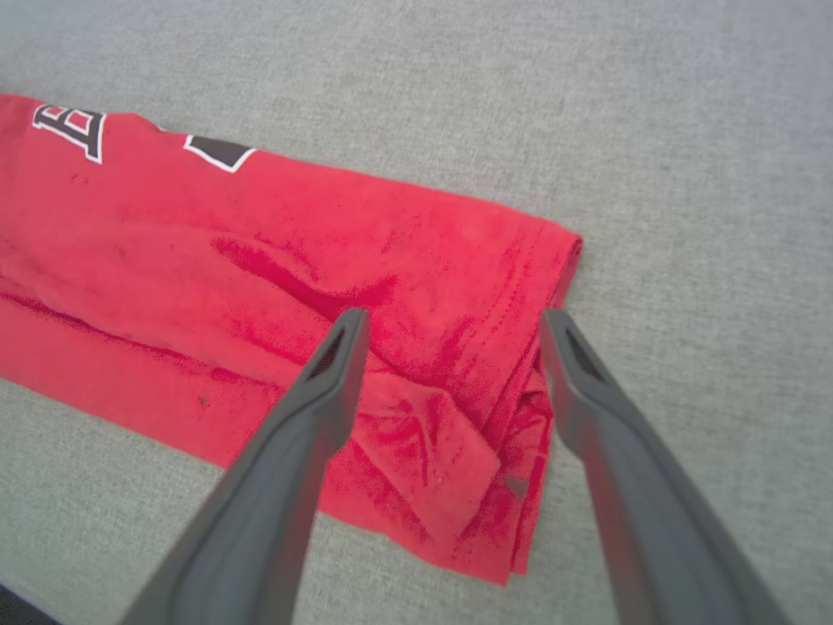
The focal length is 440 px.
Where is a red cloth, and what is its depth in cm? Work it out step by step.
Pixel: (153, 257)
Endpoints: (166, 442), (247, 150)
Apparent size = √((247 − 166)² + (442 − 150)²) = 303 px
True size ≈ 12.4 cm
Distance from the camera = focal length × true size ÷ apparent size = 440 × 12.4 ÷ 303 = 18.0 cm
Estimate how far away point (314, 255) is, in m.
0.170
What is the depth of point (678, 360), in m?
0.148
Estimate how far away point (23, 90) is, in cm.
26.9
